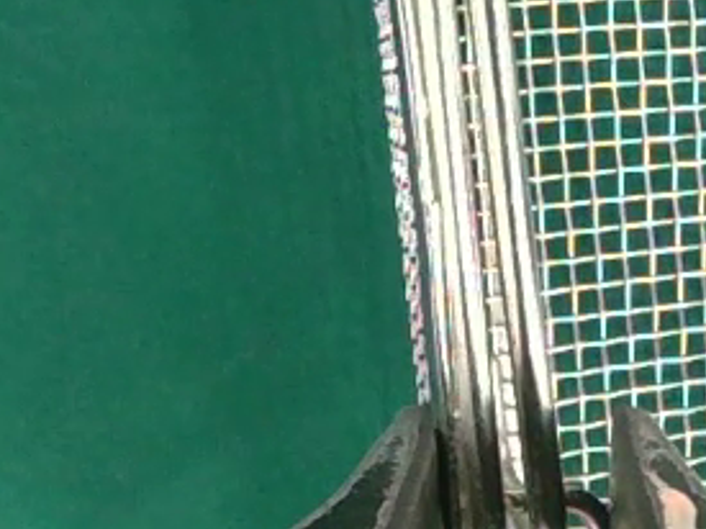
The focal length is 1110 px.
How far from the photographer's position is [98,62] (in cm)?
18.2

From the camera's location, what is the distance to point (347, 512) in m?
0.107

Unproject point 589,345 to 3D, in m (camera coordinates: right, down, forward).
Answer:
(0.043, 0.014, 0.195)

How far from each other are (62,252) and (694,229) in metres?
0.107

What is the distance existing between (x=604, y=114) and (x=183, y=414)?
88 mm

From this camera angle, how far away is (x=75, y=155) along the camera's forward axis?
7.25 inches

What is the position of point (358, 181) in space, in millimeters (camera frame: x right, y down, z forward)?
(2, -14, 189)

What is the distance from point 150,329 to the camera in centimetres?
19.0

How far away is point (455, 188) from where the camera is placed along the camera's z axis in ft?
0.409

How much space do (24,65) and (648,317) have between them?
0.111 meters

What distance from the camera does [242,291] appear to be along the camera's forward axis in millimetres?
190

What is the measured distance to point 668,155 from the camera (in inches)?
7.52

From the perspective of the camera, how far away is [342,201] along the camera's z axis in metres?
0.189

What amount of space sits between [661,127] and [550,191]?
0.023m

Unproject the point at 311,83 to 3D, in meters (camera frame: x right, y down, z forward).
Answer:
(-0.006, -0.029, 0.186)

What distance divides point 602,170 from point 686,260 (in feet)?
0.080

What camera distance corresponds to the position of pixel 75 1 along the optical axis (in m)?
0.180
